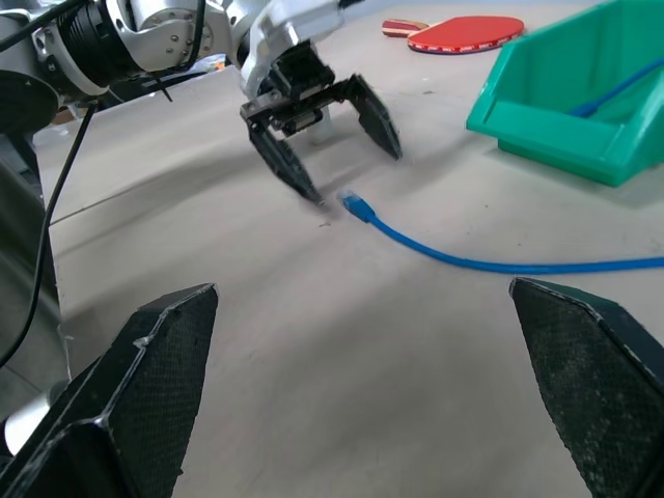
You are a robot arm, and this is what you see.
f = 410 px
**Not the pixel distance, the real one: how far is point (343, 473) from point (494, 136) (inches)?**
9.7 inches.

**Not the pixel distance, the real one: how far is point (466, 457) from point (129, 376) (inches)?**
4.9 inches.

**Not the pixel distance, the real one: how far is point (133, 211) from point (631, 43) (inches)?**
17.4 inches.

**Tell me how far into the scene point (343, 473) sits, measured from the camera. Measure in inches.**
5.9 inches.

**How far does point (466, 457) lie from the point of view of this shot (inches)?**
5.6 inches.

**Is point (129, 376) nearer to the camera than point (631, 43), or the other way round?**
Point (129, 376).

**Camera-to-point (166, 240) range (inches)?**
12.3 inches.

